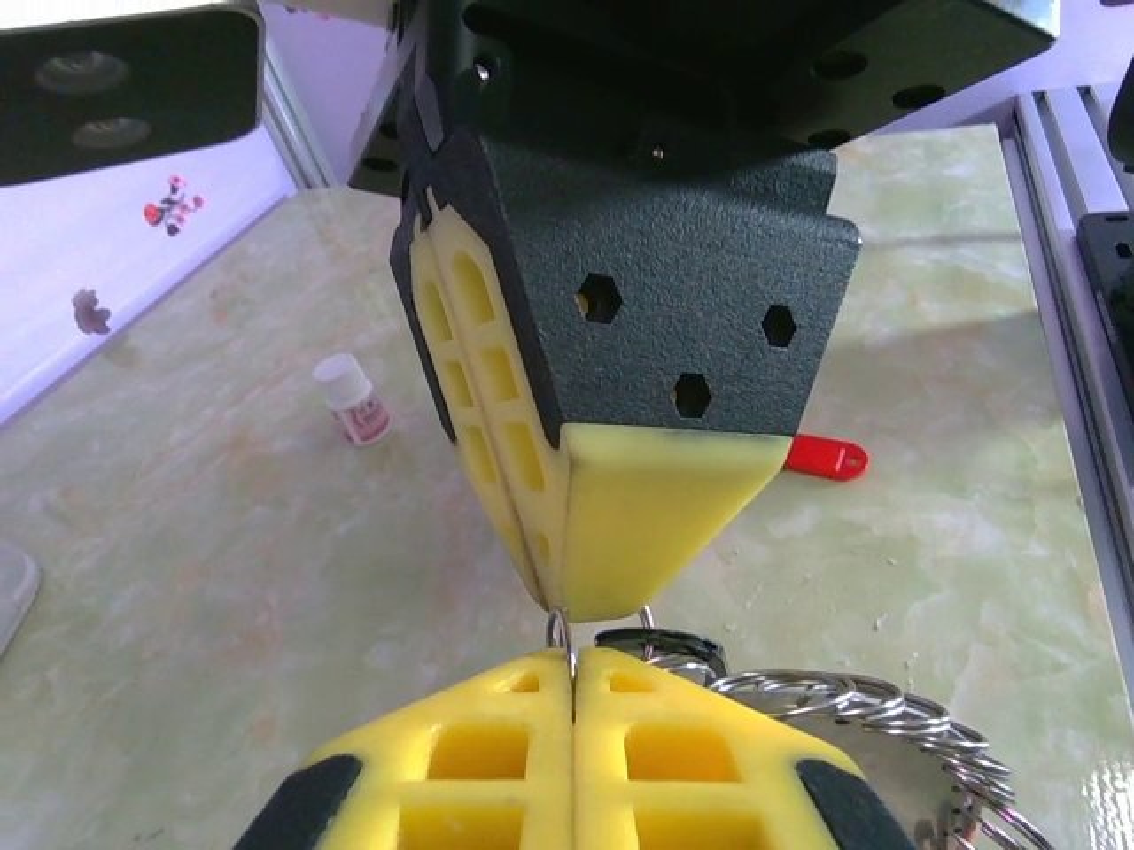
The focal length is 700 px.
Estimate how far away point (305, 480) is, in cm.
40.9
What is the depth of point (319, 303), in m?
0.577
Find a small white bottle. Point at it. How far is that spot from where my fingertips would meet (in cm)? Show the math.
Where the fingertips would meet: pixel (575, 642), depth ≈ 9.5 cm
Small white bottle: pixel (357, 408), depth ≈ 40.3 cm
Forward = object depth - fingertip depth = 40.3 - 9.5 = 30.8 cm
Right of the fingertips ≈ -12.3 cm
Down from the fingertips ≈ -3.9 cm
Straight-line distance = √(forward² + right² + down²) = √(30.8² + (-12.3)² + (-3.9)²) = 33.4 cm
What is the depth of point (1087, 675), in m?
0.233
